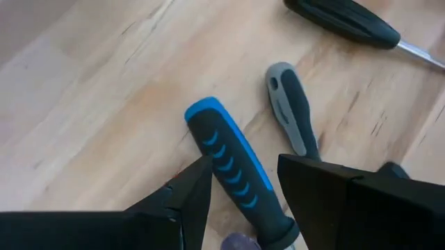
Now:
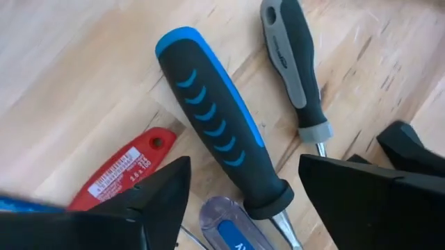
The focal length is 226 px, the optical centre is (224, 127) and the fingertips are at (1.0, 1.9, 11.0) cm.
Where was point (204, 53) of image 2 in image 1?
[223, 118]
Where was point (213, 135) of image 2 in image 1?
[232, 182]
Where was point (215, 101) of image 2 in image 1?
[232, 155]
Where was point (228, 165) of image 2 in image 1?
[244, 207]
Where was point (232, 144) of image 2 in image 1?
[247, 189]
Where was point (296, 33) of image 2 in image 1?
[294, 98]
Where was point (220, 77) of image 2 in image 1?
[236, 136]
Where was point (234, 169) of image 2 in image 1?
[249, 210]
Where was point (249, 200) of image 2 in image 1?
[262, 235]
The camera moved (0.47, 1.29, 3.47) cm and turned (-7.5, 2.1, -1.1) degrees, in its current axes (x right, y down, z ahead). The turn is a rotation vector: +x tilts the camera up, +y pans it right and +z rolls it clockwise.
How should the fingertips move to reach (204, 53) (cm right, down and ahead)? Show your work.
Same point in image 1: (223, 118)
Lens distortion: small
With the camera's turn undone = (223, 118) rotated by (7.5, -2.1, 1.1) degrees = (215, 88)
Disparity in y = 88 − 53 = 35 px
Pixels from centre = 88 − 127 = -39 px
Depth = (focal length × move down − pixels from centre × move ahead) ÷ disparity = (226 × 1.29 − (-39) × 3.47) ÷ 35 = (291.54 − (-135.33)) ÷ 35 = 426.87 ÷ 35 = 12.2 cm
Right of the camera = (x − centre x) × depth ÷ focal length = (204 − 224) × 12.2 ÷ 226 = -1.1 cm
Down from the camera = (y − centre y) × depth ÷ focal length = (53 − 127) × 12.2 ÷ 226 = -4.0 cm
From the fingertips = (right, down, depth) − fingertips = (-1.1, -4.0, 12.2) − (1.0, 1.9, 11.0) = (-2.1, -5.9, 1.2) cm
If I closed now, would that point be between the fingertips? no
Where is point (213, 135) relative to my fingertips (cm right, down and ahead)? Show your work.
Same point in image 1: (232, 182)
Lens distortion: small
With the camera's turn undone = (232, 182) rotated by (7.5, -2.1, 1.1) degrees = (223, 152)
Disparity in y = 152 − 135 = 17 px
Pixels from centre = 152 − 127 = 25 px
Depth = (focal length × move down − pixels from centre × move ahead) ÷ disparity = (226 × 1.29 − 25 × 3.47) ÷ 17 = (291.54 − 86.75) ÷ 17 = 204.79 ÷ 17 = 12.0 cm
Right of the camera = (x − centre x) × depth ÷ focal length = (213 − 224) × 12.0 ÷ 226 = -0.6 cm
Down from the camera = (y − centre y) × depth ÷ focal length = (135 − 127) × 12.0 ÷ 226 = 0.4 cm
From the fingertips = (right, down, depth) − fingertips = (-0.6, 0.4, 12.0) − (1.0, 1.9, 11.0) = (-1.6, -1.5, 1.0) cm
If I closed now, would that point be between the fingertips? no
